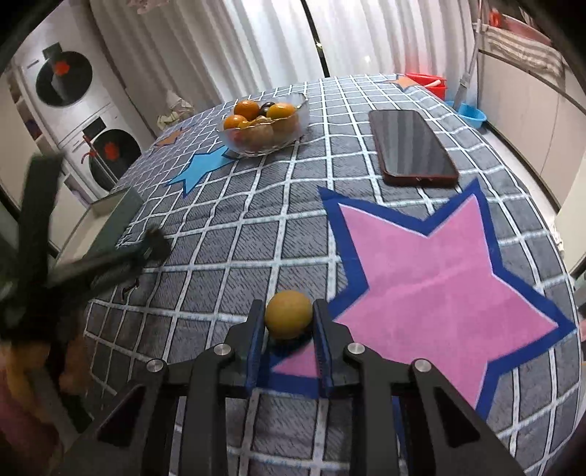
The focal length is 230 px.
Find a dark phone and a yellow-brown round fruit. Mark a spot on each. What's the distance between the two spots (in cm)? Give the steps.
Dark phone: pixel (411, 146), depth ≈ 18.7 cm
Yellow-brown round fruit: pixel (289, 313), depth ≈ 10.6 cm
Offset in the image plane ≈ 18.6 cm
Depth offset = 18.7 - 10.6 = 8.1 cm
Distance = √(offset in the image plane² + depth offset²) = √(18.6² + 8.1²) = 20.3 cm
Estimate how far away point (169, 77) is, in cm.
117.7
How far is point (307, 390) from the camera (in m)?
0.103
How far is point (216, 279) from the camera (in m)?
0.166
